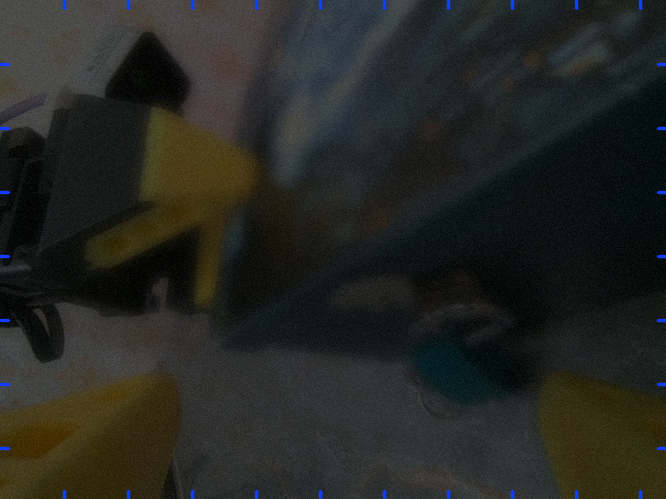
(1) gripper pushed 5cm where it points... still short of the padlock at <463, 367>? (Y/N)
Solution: N
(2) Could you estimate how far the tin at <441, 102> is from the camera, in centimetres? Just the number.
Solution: 7.1
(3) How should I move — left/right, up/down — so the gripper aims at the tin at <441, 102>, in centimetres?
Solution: 1.4 to the right, 6.0 up
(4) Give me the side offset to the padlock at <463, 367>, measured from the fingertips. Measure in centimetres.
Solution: 2.9 to the right
